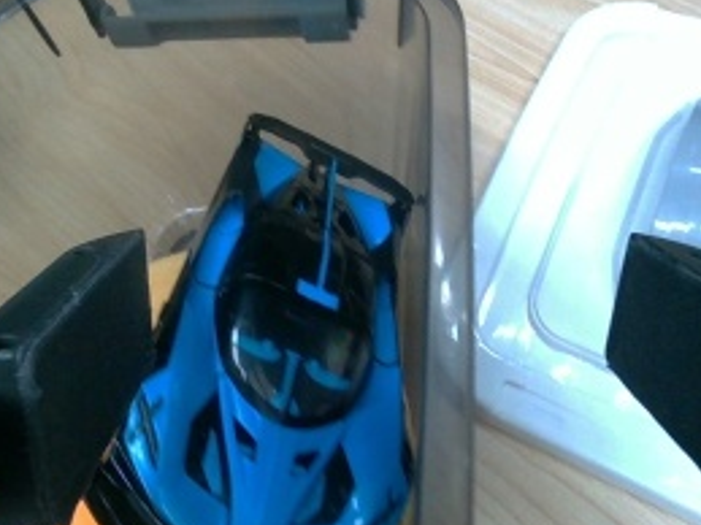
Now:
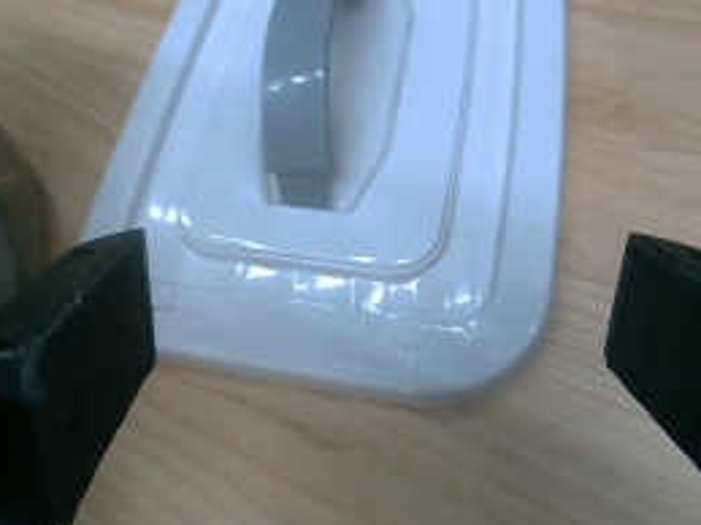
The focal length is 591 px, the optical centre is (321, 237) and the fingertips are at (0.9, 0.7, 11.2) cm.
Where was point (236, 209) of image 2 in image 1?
[585, 311]
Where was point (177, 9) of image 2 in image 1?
[534, 94]
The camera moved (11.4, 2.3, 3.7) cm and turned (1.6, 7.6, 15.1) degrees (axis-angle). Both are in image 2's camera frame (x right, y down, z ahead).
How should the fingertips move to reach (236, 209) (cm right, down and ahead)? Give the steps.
In image 1: (585, 311)
Lens distortion: small
Without the rotation = (585, 311) rotated by (-1.6, -7.6, -15.1) degrees = (509, 265)
Shift in x = 509 - 236 = 273 px
Pixels from centre = 509 - 321 = 188 px
Depth = (focal length * move right - pixels from centre * move ahead) / shift = (591 * 11.4 - 188 * 3.7) / 273 = (6737.4 - 695.6) / 273 = 6041.8 / 273 = 22.1 cm
Right of the camera = (x - centre x) * depth / focal length = (236 - 321) * 22.1 / 591 = -3.2 cm
Down from the camera = (y - centre y) * depth / focal length = (209 - 237) * 22.1 / 591 = -1.0 cm
Offset = (right, down, depth) - fingertips = (-3.2, -1.0, 22.1) - (0.9, 0.7, 11.2) = (-4.1, -1.7, 10.9) cm
Would closing now pinch that exact spot? no
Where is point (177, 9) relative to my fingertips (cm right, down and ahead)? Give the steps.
In image 1: (534, 94)
Lens distortion: small
Without the rotation = (534, 94) rotated by (-1.6, -7.6, -15.1) degrees = (409, 77)
Shift in x = 409 - 177 = 232 px
Pixels from centre = 409 - 321 = 88 px
Depth = (focal length * move right - pixels from centre * move ahead) / shift = (591 * 11.4 - 88 * 3.7) / 232 = (6737.4 - 325.6) / 232 = 6411.8 / 232 = 27.6 cm
Right of the camera = (x - centre x) * depth / focal length = (177 - 321) * 27.6 / 591 = -6.7 cm
Down from the camera = (y - centre y) * depth / focal length = (9 - 237) * 27.6 / 591 = -10.6 cm
Offset = (right, down, depth) - fingertips = (-6.7, -10.6, 27.6) - (0.9, 0.7, 11.2) = (-7.6, -11.3, 16.4) cm
Would closing now pinch that exact spot? no
